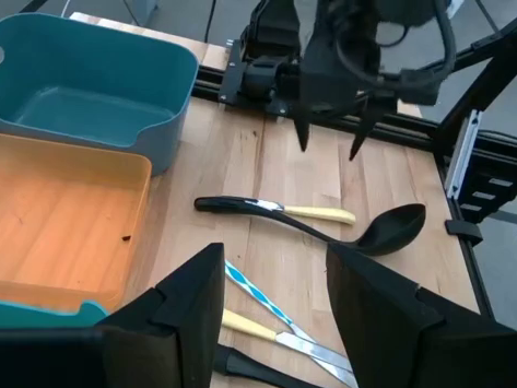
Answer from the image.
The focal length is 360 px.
### In gripper terms, how much left/right and up/down until the tool tip points at the black-handled utensil @ (237, 365) (cm)? Use a full sentence.
In the plane normal to the approach direction, the tool must move to align with the black-handled utensil @ (237, 365) by 1.8cm to the left and 23.1cm down.

### From the jaws, how far left or right is the black ladle (cm)? Use a full sentence.
The TCP must translate sideways to align with the black ladle, by 19.7cm to the right.

### Figure out if the end effector must move up or down in its own image frame to point at the handle @ (235, 321). Use a full sentence.
In the wrist camera frame, the gripper points at the handle @ (235, 321) by going down.

### How far forward of the tool tip is the handle @ (235, 321), along the tool axis (cm)? Use a full sentence.
The approach depth from the fingertips to the handle @ (235, 321) is about 23.7cm.

### Guess how far the black-handled utensil @ (237, 365) is from the lens. Measure in cm. Use a full sentence.
In camera coordinates, the black-handled utensil @ (237, 365) has a depth of 36.6cm.

### How much approach distance remains between the fingertips and the black ladle (cm)? Use a full sentence.
To be level with the black ladle, the gripper must still advance 34.7cm.

